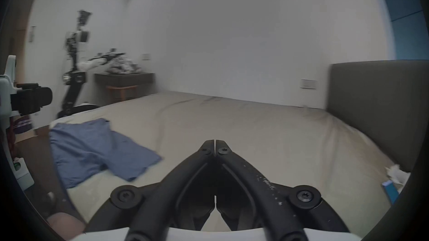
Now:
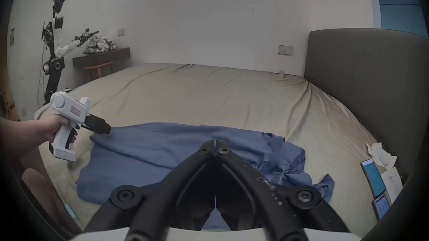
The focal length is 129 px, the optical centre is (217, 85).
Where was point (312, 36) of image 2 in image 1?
[334, 69]
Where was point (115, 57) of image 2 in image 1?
[139, 81]
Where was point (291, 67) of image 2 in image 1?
[314, 101]
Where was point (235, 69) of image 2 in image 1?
[261, 104]
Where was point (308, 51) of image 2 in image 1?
[329, 84]
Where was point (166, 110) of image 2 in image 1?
hidden
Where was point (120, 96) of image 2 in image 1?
[151, 126]
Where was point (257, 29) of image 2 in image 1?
[282, 64]
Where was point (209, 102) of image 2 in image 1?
[247, 140]
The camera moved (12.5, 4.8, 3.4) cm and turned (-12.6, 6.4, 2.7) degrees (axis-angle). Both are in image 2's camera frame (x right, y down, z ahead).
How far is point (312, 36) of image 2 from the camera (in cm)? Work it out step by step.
In image 1: (334, 69)
Lens distortion: too large to triangulate
Depth by eye ≈ 98.4 cm
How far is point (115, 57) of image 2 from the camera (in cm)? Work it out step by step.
In image 1: (139, 81)
Lens distortion: too large to triangulate
Depth by eye ≈ 131.5 cm
